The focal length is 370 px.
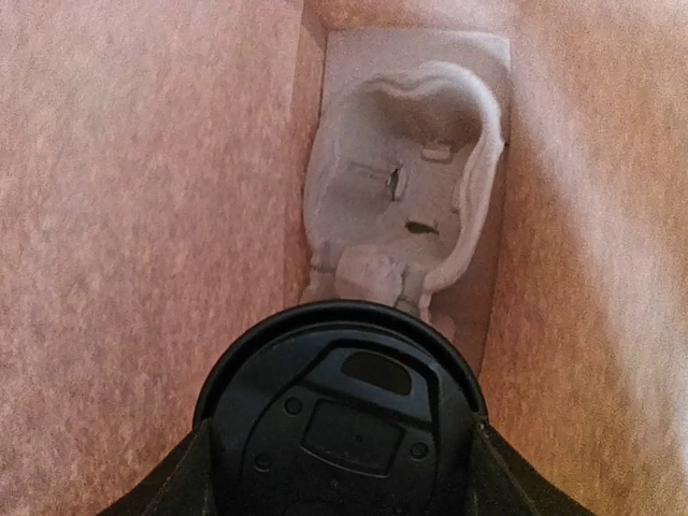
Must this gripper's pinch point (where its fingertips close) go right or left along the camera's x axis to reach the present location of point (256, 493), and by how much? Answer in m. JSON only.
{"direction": "left", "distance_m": 0.019}

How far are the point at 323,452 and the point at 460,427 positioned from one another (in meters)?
0.033

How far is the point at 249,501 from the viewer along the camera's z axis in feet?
0.234

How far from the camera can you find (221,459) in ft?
0.254

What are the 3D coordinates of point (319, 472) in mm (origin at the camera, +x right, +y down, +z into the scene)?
(-4, 50, 75)

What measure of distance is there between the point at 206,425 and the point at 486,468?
0.212 feet

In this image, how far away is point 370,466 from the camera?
0.075m

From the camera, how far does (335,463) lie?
76 mm

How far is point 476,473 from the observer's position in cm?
6.9

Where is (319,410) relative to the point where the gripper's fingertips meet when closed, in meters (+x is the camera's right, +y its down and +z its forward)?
(-0.005, -0.016, -0.012)

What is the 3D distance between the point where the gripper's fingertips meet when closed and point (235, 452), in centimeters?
3.0

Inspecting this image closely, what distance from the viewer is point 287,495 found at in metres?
0.072

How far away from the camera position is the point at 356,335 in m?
0.088

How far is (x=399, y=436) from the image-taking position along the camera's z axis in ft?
0.257

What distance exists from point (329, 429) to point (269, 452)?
15mm

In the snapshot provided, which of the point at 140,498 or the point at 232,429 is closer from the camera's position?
the point at 140,498

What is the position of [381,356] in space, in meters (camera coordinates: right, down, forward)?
(0.011, 0.024, 0.086)

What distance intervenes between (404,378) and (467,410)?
1.8 centimetres

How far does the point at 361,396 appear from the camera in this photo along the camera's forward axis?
8.3cm

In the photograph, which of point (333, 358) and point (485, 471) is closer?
point (485, 471)

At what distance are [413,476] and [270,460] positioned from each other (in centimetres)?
3.3

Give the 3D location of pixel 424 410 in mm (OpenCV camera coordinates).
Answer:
(21, 36, 81)
